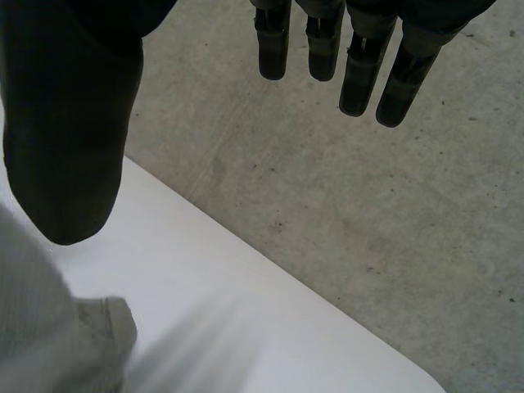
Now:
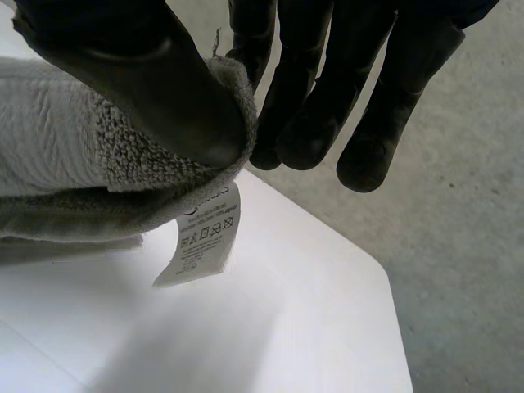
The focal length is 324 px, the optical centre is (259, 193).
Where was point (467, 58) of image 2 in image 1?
[516, 176]
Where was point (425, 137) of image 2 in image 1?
[478, 250]
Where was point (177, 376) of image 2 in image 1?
out of view
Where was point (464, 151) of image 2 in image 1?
[522, 265]
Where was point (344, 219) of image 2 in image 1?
[395, 331]
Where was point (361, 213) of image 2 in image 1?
[414, 325]
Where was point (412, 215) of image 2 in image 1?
[470, 330]
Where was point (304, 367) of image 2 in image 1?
out of view
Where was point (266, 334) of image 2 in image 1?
out of view
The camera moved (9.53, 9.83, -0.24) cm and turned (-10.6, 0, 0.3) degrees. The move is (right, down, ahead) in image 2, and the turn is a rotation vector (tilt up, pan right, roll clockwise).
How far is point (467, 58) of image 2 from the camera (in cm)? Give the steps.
Same point in image 1: (516, 176)
Lens distortion: small
Without the rotation = (516, 176) rotated by (10.6, 0, -0.3) degrees = (523, 113)
Parallax in x = 523 - 467 = 56 px
Pixels from centre = 523 - 259 = 264 px
Depth = (focal length * move right - pixels from centre * move ahead) / parallax = (324 * 9.53 - 264 * (-0.24)) / 56 = (3087.72 - (-63.36)) / 56 = 3151.08 / 56 = 56.3 cm
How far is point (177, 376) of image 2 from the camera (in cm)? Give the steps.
Same point in image 1: out of view, so can't triangulate
Depth ~ 25.0 cm
